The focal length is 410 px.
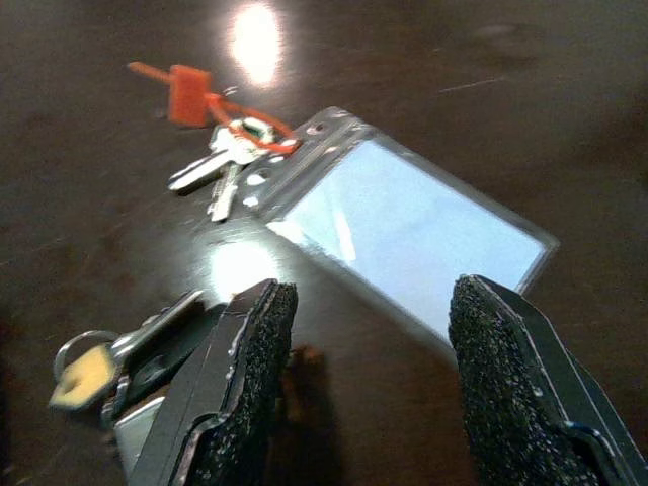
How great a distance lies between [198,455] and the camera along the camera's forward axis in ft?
0.203

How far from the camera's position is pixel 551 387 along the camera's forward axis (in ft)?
0.222

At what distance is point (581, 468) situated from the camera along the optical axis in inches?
2.50

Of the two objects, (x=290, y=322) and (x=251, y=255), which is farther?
(x=251, y=255)

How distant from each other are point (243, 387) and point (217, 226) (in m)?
0.091

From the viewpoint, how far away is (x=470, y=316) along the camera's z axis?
96mm

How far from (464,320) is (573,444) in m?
0.038

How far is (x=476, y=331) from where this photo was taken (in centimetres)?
9.1

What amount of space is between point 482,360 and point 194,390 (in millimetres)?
57

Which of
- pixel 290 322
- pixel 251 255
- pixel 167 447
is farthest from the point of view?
pixel 251 255

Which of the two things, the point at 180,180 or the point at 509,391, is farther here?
the point at 180,180

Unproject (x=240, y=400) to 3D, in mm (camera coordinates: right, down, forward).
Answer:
(-16, 28, 73)

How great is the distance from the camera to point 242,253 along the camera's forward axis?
0.151 metres

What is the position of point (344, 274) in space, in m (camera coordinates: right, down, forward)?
(0.006, 0.011, 0.145)

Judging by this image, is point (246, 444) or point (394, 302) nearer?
point (246, 444)

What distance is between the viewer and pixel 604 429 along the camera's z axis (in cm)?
6.3

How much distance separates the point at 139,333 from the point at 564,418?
108mm

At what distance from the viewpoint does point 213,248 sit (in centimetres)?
15.3

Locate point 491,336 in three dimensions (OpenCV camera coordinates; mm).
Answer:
(34, 20, 85)

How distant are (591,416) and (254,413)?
5.6 centimetres

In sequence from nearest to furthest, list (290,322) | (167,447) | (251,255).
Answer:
1. (167,447)
2. (290,322)
3. (251,255)

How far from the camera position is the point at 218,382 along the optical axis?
71 mm

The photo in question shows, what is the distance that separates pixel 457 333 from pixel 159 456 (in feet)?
0.233
